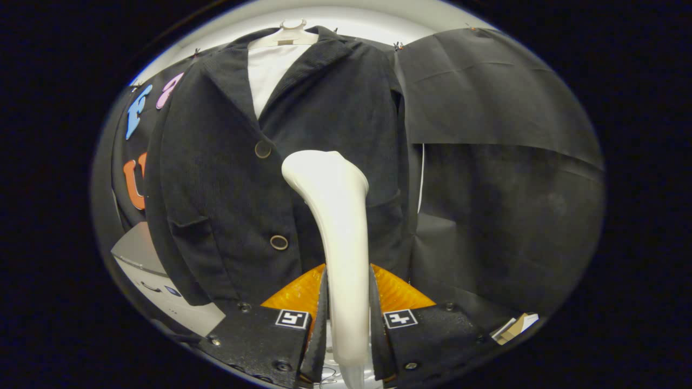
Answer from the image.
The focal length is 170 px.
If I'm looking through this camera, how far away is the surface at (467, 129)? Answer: 0.453 m
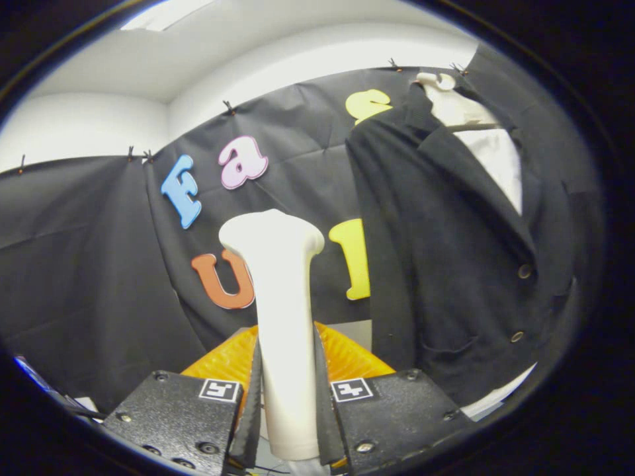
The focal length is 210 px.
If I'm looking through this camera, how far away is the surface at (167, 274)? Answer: 0.766 m
